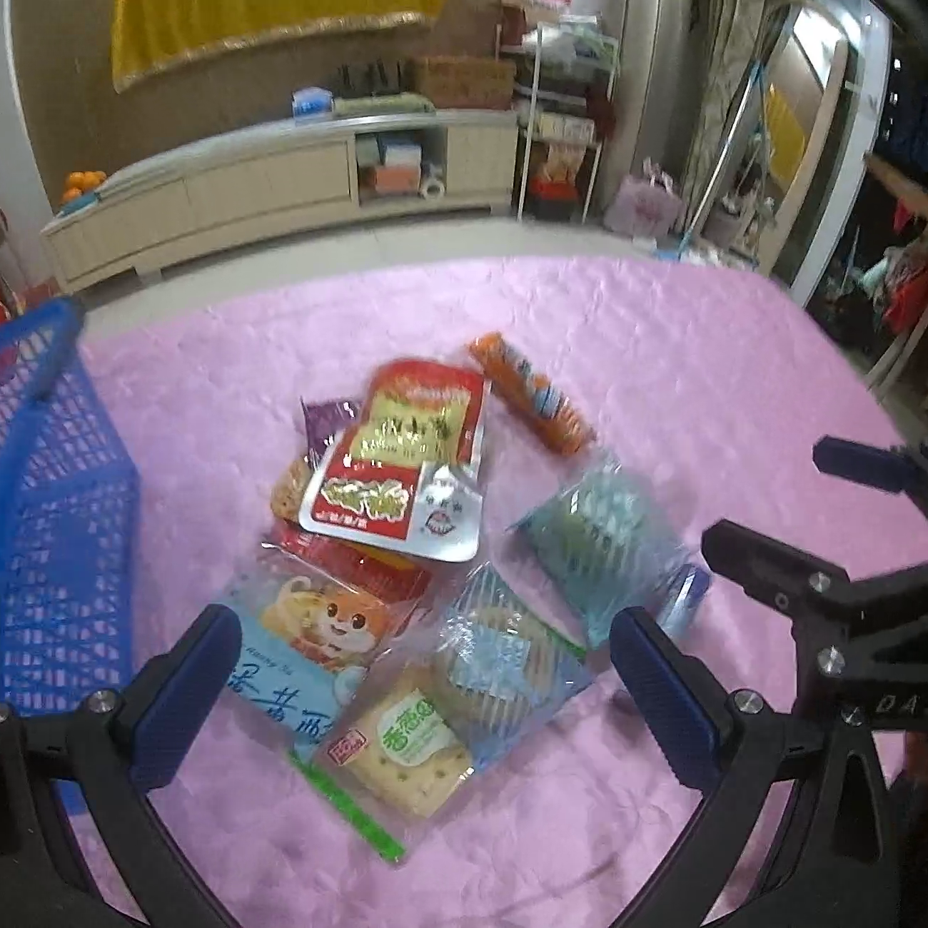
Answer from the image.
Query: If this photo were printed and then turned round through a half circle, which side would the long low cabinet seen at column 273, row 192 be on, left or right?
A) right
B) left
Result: A)
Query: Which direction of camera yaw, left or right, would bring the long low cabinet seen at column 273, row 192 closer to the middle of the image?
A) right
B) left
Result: B)
